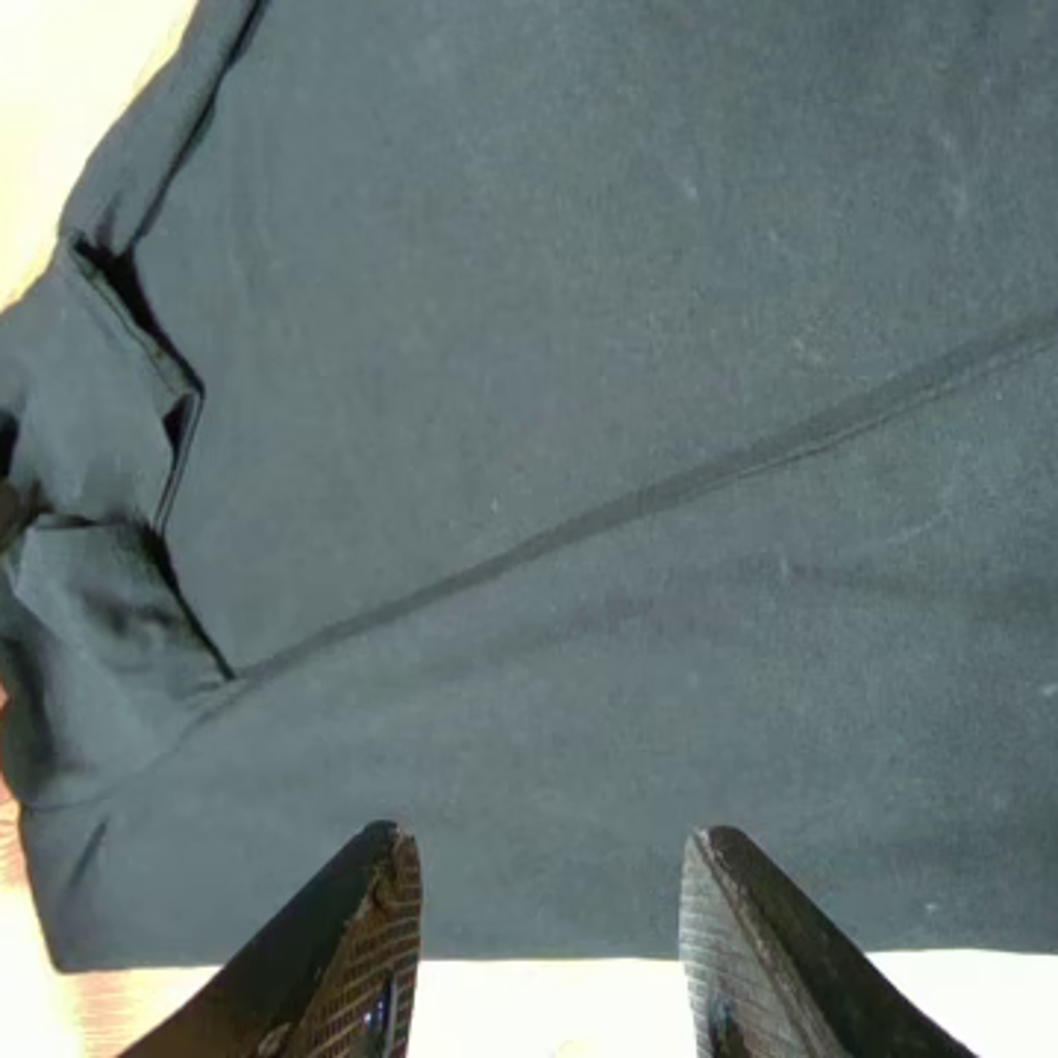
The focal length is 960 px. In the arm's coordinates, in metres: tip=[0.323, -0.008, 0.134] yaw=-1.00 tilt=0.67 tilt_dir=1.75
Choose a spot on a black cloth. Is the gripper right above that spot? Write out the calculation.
Black cloth: at (762, 415)
Going straight down, the gripper lands at: (939, 587)
Error right in the picture ≈ -0.042 m
Error up in the picture ≈ 0.036 m
Picture right, in the arm's axes = (cos(yaw), sin(yaw)) = (cos(-1.00), sin(-1.00)) = (0.540, -0.841)
Picture up, in the arm's axes = (-sin(yaw), cos(yaw)) = (0.841, 0.540)
Move = error right × picture right + error up × picture up = -0.042 × (0.540, -0.841) + 0.036 × (0.841, 0.540) = (0.008, 0.055) m
Goal = tip + move = (0.323, -0.008) + (0.008, 0.055) = (0.331, 0.047) m
Length of the move = √(0.008² + 0.055²) = 0.056 m
Lined up (within 0.02 m)? 0.056 ≥ 0.02, so no
